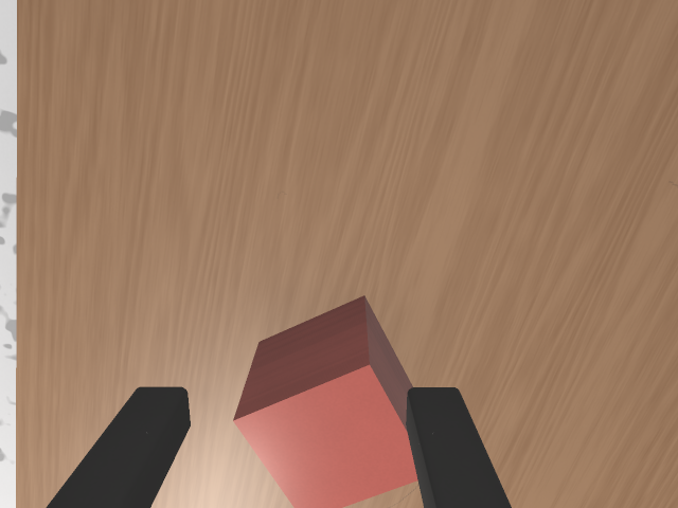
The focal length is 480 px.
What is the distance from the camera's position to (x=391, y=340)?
17.0 cm

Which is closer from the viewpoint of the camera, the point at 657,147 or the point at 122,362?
the point at 657,147

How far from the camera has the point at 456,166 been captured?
0.487 feet

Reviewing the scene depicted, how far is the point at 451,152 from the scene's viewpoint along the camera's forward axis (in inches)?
5.78

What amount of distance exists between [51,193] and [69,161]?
1.3 centimetres

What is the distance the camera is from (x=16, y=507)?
0.662ft

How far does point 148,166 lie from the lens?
0.15 m

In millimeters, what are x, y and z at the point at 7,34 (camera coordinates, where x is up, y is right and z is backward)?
(63, -95, -140)

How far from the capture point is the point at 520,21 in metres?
0.13

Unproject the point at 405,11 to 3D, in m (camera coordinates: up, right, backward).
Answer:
(0.067, 0.018, -0.133)

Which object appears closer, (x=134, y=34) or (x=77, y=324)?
(x=134, y=34)

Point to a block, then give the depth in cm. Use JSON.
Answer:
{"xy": [329, 410], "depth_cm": 13.1}

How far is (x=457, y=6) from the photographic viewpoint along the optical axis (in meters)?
0.13

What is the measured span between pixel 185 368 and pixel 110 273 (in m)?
0.04

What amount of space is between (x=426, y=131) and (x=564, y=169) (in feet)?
0.14

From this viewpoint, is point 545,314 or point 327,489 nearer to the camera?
point 327,489

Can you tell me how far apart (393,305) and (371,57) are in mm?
79

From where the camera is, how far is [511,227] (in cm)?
15.5
